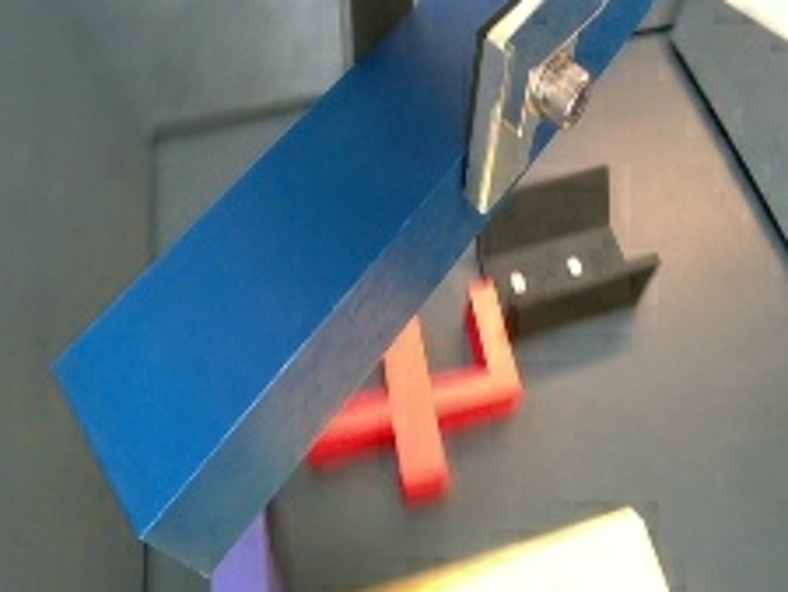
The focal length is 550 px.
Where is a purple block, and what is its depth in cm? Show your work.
Pixel: (246, 590)
Endpoints: (211, 587), (273, 577)
Apparent span = sqrt((273 - 211)^2 + (587 - 577)^2) = 63 px
Real span: about 3.3 cm
Distance from the camera = focal length * real span / apparent span = 550 * 3.3 / 63 = 28.8 cm
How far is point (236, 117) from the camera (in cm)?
54.1
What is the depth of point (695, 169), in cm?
51.3
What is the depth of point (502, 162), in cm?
14.6
